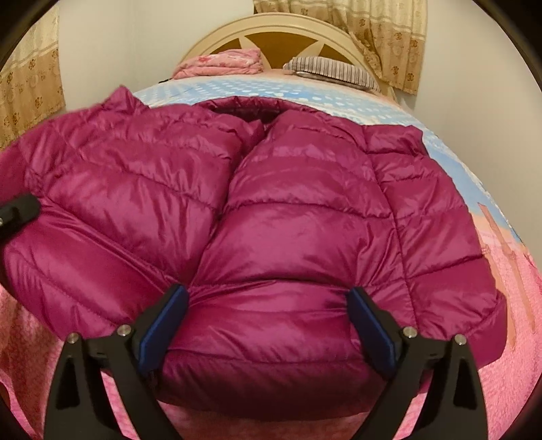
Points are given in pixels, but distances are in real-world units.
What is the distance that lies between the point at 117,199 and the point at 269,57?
1716 mm

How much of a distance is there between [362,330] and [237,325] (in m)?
0.060

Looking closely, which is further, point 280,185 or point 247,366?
point 280,185

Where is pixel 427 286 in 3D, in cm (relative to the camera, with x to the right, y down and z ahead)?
(11.0, 3.7, 10.5)

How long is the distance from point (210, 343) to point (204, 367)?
12mm

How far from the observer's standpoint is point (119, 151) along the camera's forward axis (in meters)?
0.140

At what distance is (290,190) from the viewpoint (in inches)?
5.07

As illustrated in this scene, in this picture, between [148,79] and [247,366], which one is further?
[148,79]

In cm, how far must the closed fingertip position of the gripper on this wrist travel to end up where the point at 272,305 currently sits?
3.1

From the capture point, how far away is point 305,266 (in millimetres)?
108

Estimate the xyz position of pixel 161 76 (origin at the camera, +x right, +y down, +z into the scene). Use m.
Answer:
(-0.997, -1.482, 1.386)

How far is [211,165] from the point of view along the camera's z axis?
0.148m

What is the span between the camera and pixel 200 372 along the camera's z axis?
73mm

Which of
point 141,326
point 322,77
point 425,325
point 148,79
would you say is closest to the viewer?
point 141,326

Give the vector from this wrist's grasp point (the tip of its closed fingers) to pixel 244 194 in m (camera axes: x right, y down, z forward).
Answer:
(-0.015, -0.061, 0.006)

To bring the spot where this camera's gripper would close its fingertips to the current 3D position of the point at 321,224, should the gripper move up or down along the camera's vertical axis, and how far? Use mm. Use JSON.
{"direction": "up", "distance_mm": 40}

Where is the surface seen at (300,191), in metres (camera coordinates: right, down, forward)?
(0.023, -0.025, 0.129)

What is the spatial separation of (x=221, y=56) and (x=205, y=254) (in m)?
1.424

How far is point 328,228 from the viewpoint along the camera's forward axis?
0.119 meters

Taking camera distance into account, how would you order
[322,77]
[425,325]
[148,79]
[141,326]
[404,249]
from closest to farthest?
[141,326] → [425,325] → [404,249] → [322,77] → [148,79]

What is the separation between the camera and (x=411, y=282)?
0.368 ft

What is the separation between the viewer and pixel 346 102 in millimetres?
570

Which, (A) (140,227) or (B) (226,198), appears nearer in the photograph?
(A) (140,227)

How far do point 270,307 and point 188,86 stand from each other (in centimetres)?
97.0

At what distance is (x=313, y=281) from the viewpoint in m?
0.107

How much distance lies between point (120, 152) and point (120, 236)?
0.275ft

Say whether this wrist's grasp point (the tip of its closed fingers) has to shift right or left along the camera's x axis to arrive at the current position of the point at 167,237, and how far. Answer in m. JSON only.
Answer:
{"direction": "left", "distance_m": 0.063}
